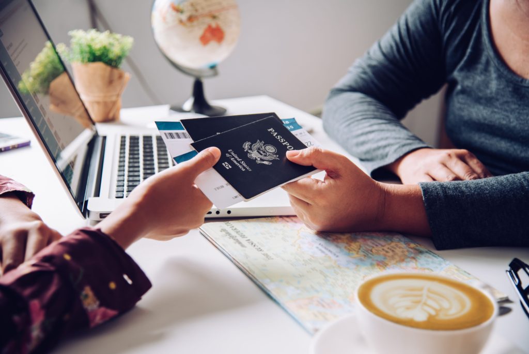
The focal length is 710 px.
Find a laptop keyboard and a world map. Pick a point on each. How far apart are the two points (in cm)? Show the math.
Laptop keyboard: pixel (139, 161), depth ≈ 89.8 cm
World map: pixel (319, 263), depth ≈ 69.8 cm
Offset in the image plane ≈ 23.7 cm
Depth offset = 89.8 − 69.8 = 20.0 cm
Straight-line distance = √(offset in the image plane² + depth offset²) = √(23.7² + 20.0²) = 31.0 cm
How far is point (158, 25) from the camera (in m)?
1.15
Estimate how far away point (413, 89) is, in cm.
111.3
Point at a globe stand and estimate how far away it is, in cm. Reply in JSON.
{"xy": [198, 92], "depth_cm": 122.6}
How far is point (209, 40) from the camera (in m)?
1.16
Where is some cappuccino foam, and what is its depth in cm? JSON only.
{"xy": [425, 301], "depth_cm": 56.5}
